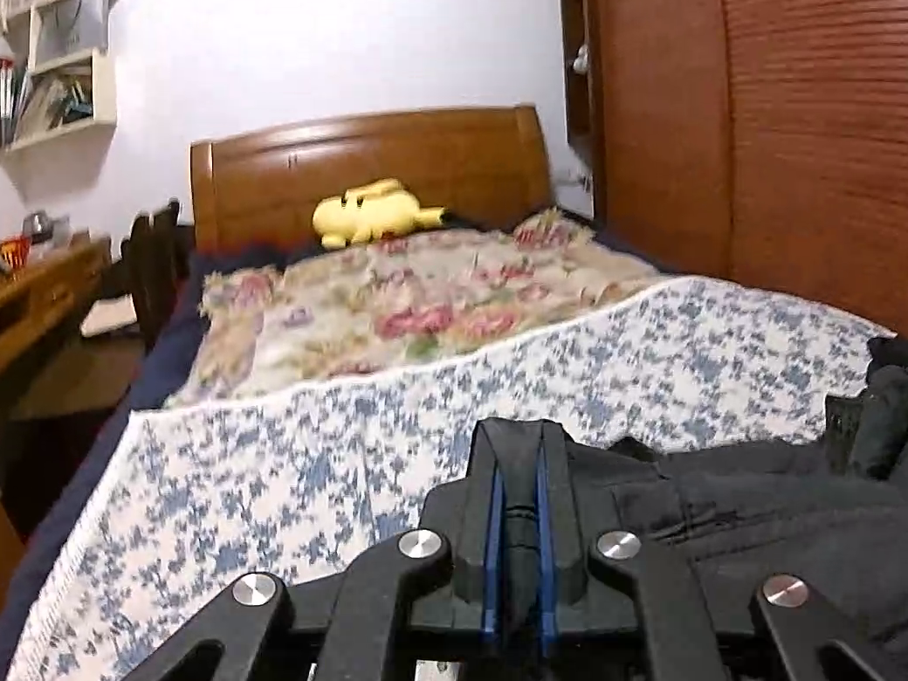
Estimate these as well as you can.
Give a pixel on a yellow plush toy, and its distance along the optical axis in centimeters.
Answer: (x=368, y=223), 176 cm
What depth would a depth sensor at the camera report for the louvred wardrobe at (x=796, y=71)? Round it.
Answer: 103 cm
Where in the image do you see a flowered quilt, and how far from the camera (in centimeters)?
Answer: (x=403, y=315), 127 cm
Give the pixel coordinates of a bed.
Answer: (x=360, y=420)
